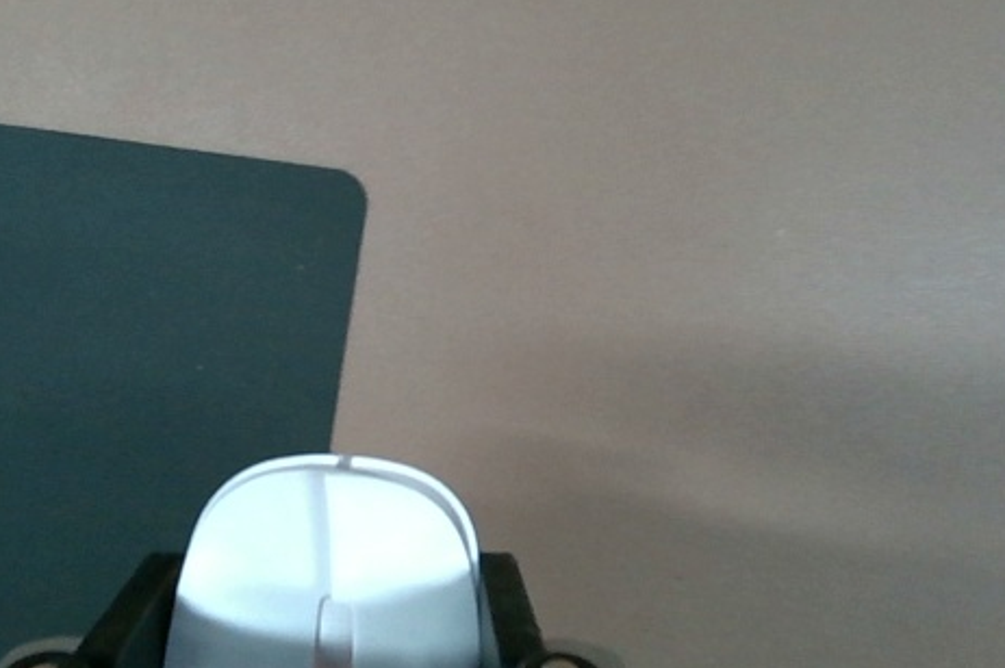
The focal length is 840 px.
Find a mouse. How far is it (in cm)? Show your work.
Pixel: (328, 614)
Opposite edges: (168, 637), (478, 637)
Apparent span = 478 - 168 = 310 px
Real span: about 4.9 cm
Distance = focal length * real span / apparent span = 840 * 4.9 / 310 = 13.3 cm
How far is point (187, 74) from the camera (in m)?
0.271
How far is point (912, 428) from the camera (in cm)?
24.8
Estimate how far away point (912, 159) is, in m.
0.245
